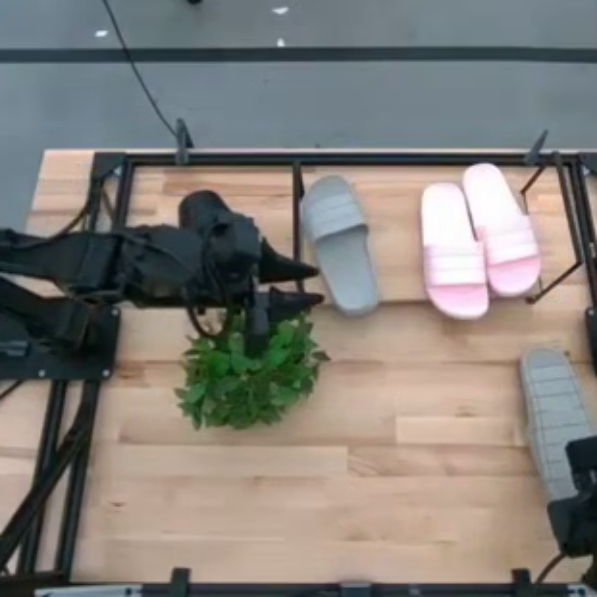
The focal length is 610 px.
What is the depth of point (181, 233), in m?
0.61
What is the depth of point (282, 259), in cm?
73.7
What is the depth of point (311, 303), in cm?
71.7
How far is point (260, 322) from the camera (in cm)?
64.1
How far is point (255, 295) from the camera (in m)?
0.67
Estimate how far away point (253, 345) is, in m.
0.65
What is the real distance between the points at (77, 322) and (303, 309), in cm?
40.1
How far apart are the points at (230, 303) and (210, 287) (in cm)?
3.0
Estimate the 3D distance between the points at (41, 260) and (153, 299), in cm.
12.4
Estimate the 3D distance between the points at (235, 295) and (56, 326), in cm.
35.6
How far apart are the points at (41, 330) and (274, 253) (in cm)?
39.3
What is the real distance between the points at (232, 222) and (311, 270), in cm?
12.8
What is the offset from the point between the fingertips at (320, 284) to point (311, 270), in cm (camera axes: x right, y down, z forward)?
-1.2, -1.6, 0.9
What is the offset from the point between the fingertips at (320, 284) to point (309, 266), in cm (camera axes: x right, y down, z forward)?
-1.4, -2.1, 0.6
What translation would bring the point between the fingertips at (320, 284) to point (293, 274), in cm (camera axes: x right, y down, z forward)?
-3.3, -1.1, 1.2
